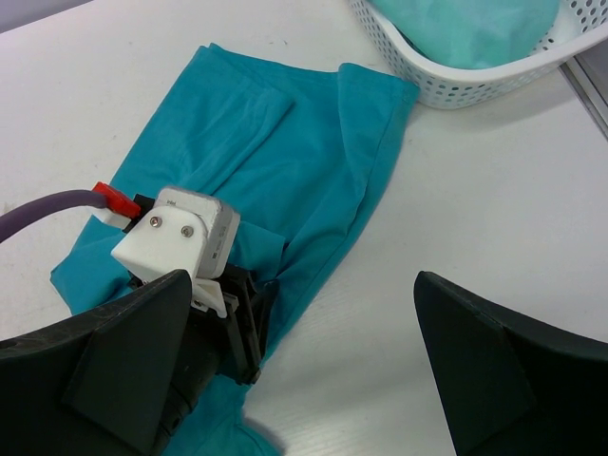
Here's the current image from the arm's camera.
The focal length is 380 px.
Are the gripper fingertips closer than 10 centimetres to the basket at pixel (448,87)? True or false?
False.
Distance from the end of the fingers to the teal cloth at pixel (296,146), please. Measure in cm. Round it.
26
